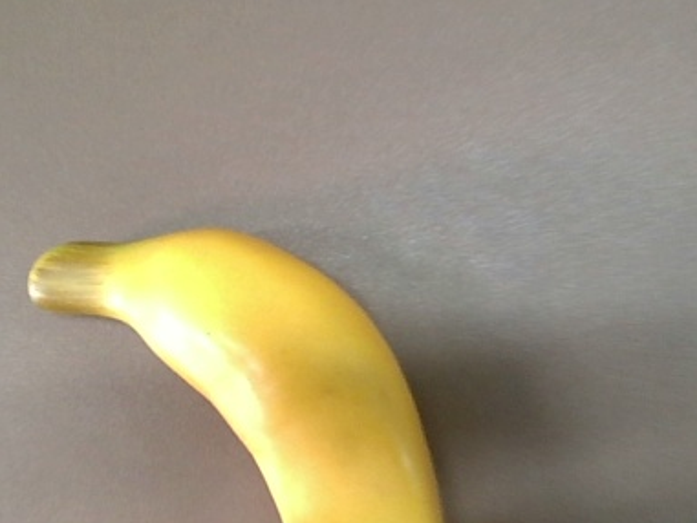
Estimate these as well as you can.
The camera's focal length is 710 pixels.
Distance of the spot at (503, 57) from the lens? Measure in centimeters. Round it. About 17cm.
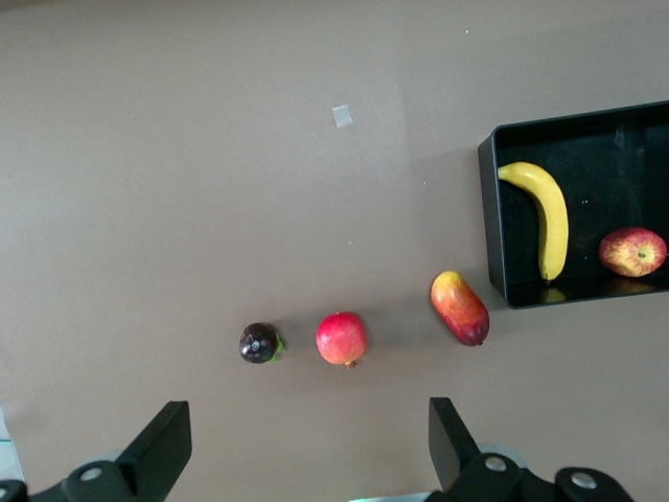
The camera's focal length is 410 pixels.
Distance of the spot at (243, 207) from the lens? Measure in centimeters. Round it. About 64cm.
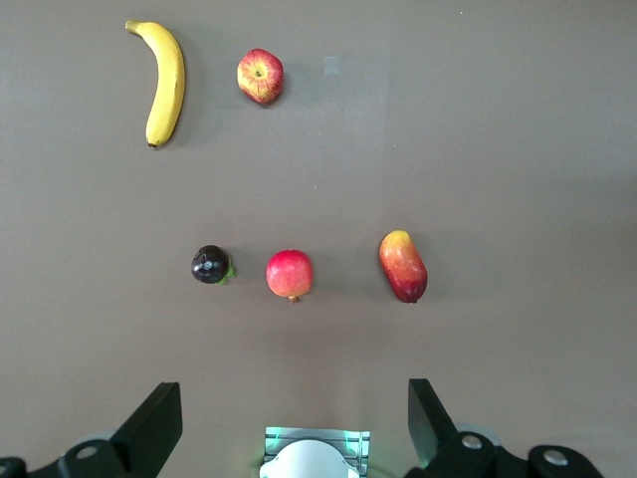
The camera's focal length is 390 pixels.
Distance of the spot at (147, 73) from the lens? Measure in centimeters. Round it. About 61cm.
